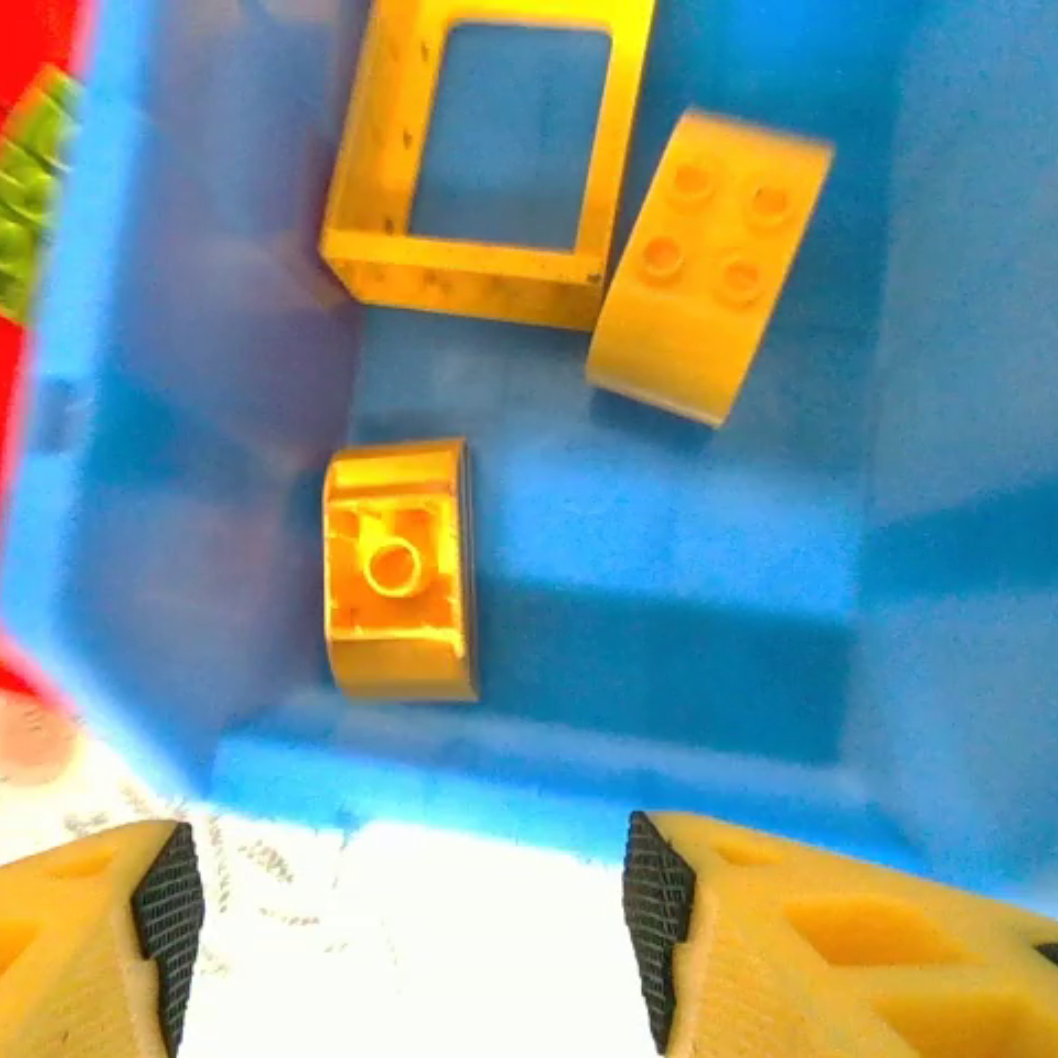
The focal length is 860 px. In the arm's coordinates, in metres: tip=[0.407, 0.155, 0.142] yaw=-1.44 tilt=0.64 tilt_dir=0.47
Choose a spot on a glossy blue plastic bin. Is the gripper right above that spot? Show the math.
Glossy blue plastic bin: pixel (571, 776)
Going straight down, the gripper lands at: (497, 776)
Offset right in the picture ≈ 0.013 m
Offset up in the picture ≈ -0.001 m
Picture right, in the arm's axes = (cos(yaw), sin(yaw)) = (cos(-1.44), sin(-1.44)) = (0.130, -0.991)
Picture up, in the arm's axes = (-sin(yaw), cos(yaw)) = (0.991, 0.130)
Move = offset right × picture right + offset up × picture up = 0.013 × (0.130, -0.991) + (-0.001) × (0.991, 0.130) = (0.001, -0.013) m
New position = tip + move = (0.407, 0.155) + (0.001, -0.013) = (0.408, 0.142) m
Distance to move = √(0.001² + (-0.013)²) = 0.013 m
Lined up (within 0.02 m)? 0.013 < 0.02, so yes
